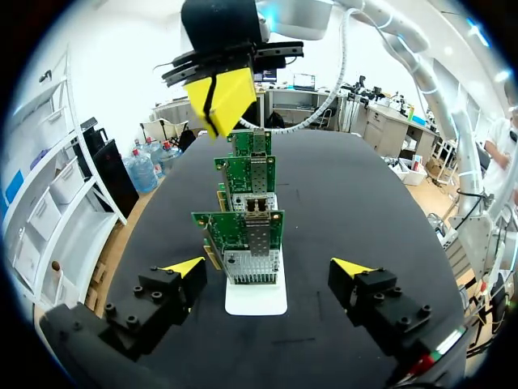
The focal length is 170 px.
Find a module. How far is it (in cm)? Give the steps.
Location: (238, 243)
Edge pixels: (206, 243), (281, 240)
Span in pixels = √((281 - 206)² + (243 - 240)²) = 75 px
True span ≈ 6.1 cm
Distance from the camera = focal length · true span / span in pixels = 170 · 6.1 / 75 = 13.8 cm
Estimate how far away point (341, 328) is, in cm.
15.8
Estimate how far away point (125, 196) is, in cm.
123.5
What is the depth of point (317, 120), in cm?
183.9
